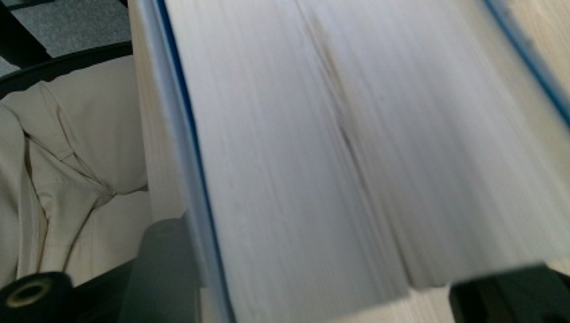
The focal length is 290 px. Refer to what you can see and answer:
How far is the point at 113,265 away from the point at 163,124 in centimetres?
17.1

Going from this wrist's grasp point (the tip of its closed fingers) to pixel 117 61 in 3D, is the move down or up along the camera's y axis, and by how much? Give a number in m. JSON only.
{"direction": "up", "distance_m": 0.149}

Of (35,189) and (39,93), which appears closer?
(35,189)

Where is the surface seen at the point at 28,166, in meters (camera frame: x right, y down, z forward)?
(-0.288, 0.004, 0.327)

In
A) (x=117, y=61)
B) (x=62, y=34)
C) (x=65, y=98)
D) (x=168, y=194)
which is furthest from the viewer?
(x=62, y=34)

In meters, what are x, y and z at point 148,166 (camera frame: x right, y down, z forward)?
(-0.132, 0.004, 0.284)

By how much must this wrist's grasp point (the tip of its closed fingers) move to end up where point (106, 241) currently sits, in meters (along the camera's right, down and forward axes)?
(-0.212, 0.083, 0.220)

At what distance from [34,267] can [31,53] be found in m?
0.381

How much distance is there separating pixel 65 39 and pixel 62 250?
1.115 meters

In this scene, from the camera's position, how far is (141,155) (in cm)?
39.1

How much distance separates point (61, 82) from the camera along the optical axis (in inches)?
14.76

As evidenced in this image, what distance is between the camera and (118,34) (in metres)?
1.078

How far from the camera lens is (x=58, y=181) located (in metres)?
0.334

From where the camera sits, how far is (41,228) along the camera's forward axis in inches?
12.24

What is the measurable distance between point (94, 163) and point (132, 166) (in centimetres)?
4.3

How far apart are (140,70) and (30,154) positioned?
166 millimetres

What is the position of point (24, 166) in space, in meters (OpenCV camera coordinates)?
(-0.285, 0.004, 0.319)

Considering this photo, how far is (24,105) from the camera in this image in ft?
1.152

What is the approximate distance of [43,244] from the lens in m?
0.311

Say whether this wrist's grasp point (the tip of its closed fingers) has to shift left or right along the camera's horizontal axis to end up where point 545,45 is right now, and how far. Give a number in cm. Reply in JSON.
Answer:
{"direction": "right", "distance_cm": 25.1}

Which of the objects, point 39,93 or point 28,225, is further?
point 39,93

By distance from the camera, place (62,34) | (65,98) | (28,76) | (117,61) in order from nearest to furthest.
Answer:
(65,98)
(117,61)
(28,76)
(62,34)

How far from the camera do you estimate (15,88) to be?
1.540ft

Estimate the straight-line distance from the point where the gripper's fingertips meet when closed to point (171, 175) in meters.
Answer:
0.206

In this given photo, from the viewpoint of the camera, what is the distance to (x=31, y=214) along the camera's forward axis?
30.7 cm

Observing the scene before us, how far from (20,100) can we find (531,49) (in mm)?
577

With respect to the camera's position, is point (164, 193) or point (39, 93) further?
point (39, 93)
